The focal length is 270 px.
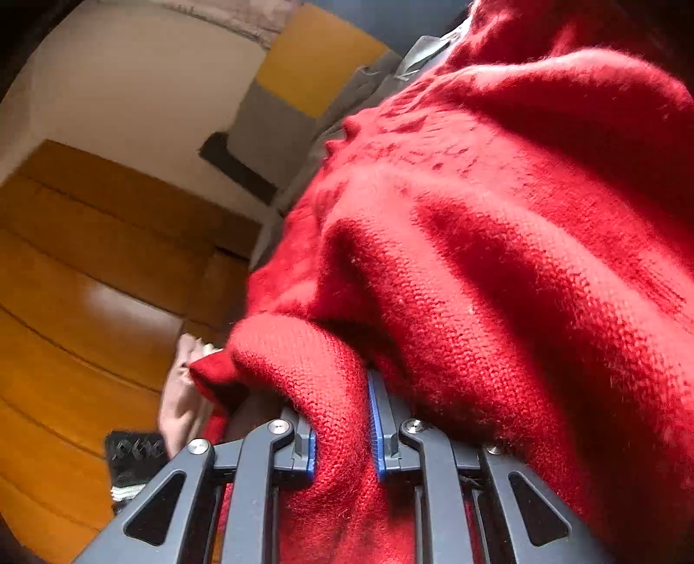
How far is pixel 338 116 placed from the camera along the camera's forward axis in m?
0.637

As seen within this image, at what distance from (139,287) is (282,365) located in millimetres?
1324

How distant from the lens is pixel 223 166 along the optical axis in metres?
1.063

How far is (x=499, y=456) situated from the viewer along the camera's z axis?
0.060 meters

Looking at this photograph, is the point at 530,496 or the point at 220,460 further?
the point at 220,460

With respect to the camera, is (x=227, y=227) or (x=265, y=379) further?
(x=227, y=227)

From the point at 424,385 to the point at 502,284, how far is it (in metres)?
0.039

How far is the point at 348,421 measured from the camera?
0.080 m

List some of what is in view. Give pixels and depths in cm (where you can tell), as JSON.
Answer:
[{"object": "orange wooden floor", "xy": [86, 282]}, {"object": "beige garment", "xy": [182, 391]}, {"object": "sweater", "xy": [498, 260], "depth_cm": 6.7}]

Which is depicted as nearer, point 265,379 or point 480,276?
point 480,276

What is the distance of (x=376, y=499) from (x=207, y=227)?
1538mm

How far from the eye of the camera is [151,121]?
845 mm

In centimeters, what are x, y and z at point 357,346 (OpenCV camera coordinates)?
(0.5, 1.8, 11.0)

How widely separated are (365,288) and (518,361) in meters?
0.056

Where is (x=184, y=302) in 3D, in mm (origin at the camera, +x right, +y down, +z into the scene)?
(-778, -4, 1141)

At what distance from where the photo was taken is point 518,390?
6.0 centimetres

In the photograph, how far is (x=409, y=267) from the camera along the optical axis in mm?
80

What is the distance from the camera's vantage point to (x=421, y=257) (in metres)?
0.081
